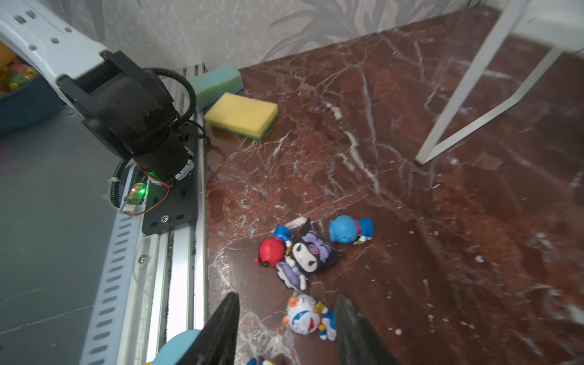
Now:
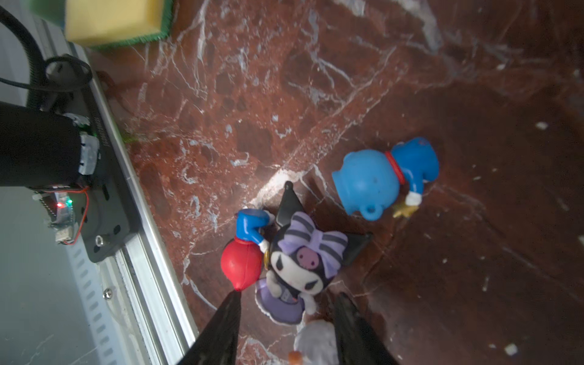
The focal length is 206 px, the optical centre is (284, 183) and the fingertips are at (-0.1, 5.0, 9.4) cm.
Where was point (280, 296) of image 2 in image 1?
[293, 267]
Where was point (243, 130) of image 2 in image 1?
[286, 193]
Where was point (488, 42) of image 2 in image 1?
[395, 197]
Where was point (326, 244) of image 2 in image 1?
[324, 245]
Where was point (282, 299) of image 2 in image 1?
[293, 270]
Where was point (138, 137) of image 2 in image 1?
[219, 174]
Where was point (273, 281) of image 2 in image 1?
[291, 258]
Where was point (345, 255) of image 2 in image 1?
[328, 260]
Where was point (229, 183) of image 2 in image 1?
[269, 215]
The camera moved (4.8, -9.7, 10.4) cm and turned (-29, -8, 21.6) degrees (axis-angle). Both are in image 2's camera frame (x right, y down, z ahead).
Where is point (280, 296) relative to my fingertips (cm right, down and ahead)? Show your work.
Match in image 1: (293, 267)
Lens distortion: small
Without the rotation = (293, 267) rotated by (29, 8, -21.6) degrees = (331, 147)
Shift in y = 147 - 296 = -149 px
Pixels from centre = 147 - 183 = -36 px
Depth = (focal length * move down - pixels from centre * move ahead) / shift = (206 * (-9.7) - (-36) * 10.4) / (-149) = (-1998.2 - (-374.4)) / (-149) = -1623.8 / (-149) = 10.9 cm
Right of the camera: about -0.2 cm
Down from the camera: about 5.6 cm
Offset = (right, down, depth) - fingertips = (-0.2, 5.6, 10.9) - (-0.1, 5.0, 9.4) = (-0.1, 0.6, 1.5) cm
Between the fingers? maybe
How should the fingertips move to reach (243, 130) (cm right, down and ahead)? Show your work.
Match in image 1: (286, 193)
Lens distortion: small
Without the rotation = (286, 193) rotated by (29, 8, -21.6) degrees = (299, 76)
Shift in x = 299 - 243 = 56 px
Pixels from centre = 299 - 284 = 15 px
Depth = (focal length * move right - pixels from centre * move ahead) / shift = (206 * 4.8 - 15 * 10.4) / 56 = (988.8 - 156) / 56 = 832.8 / 56 = 14.9 cm
Right of the camera: about -3.0 cm
Down from the camera: about -3.6 cm
Offset = (right, down, depth) - fingertips = (-3.0, -3.6, 14.9) - (-0.1, 5.0, 9.4) = (-2.9, -8.6, 5.5) cm
Between the fingers? no
